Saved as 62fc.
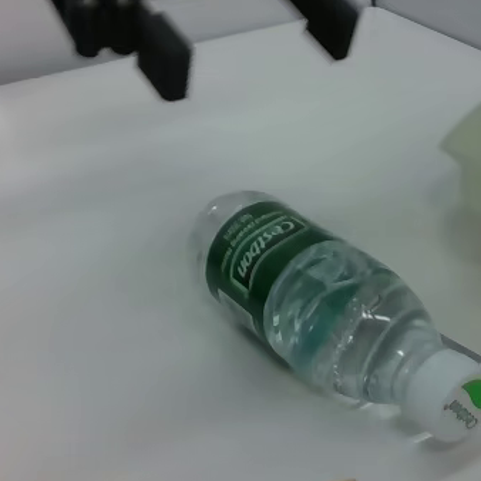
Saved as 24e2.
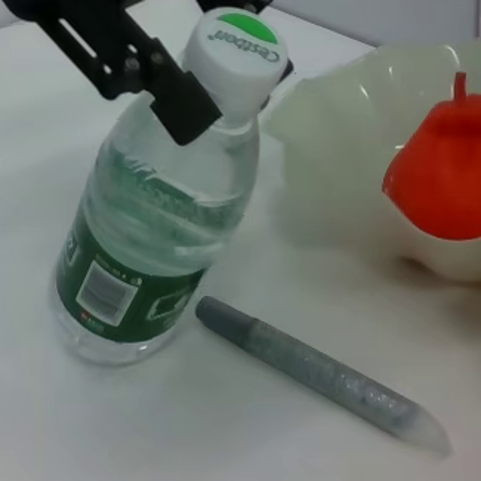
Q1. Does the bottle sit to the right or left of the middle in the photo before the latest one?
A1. right

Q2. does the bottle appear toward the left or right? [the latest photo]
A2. left

